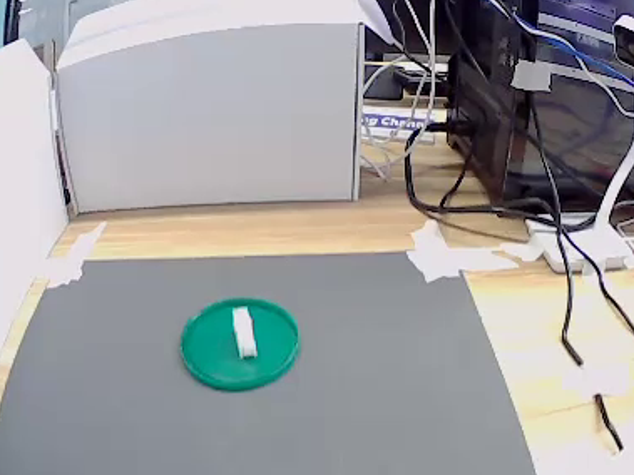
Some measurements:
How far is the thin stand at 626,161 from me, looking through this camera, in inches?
14.8 inches
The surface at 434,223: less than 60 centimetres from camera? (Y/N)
Y
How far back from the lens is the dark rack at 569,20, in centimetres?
34.2 centimetres
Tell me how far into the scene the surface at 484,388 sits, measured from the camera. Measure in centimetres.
27.7 centimetres
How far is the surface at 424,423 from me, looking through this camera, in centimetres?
25.9 centimetres
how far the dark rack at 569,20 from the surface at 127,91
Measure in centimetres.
44.0 centimetres
